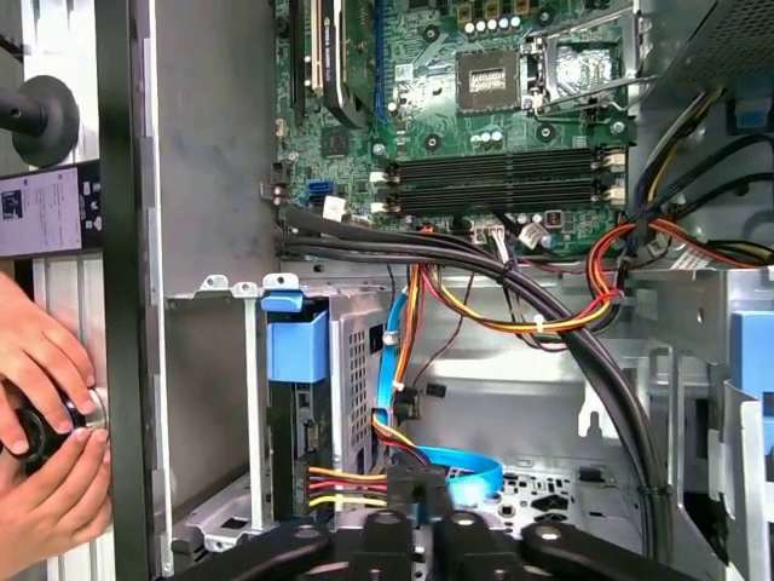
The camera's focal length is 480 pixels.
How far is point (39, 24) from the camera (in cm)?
44.2
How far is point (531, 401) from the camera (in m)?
0.34
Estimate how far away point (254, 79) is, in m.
0.34
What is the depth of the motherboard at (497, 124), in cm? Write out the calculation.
True span: about 24.5 cm
Opposite edges: (276, 120), (631, 128)
Span in the image = sqrt((631 - 276)^2 + (128 - 120)^2) = 355 px
Depth = focal length * true span / span in the image = 480 * 24.5 / 355 = 33.1 cm
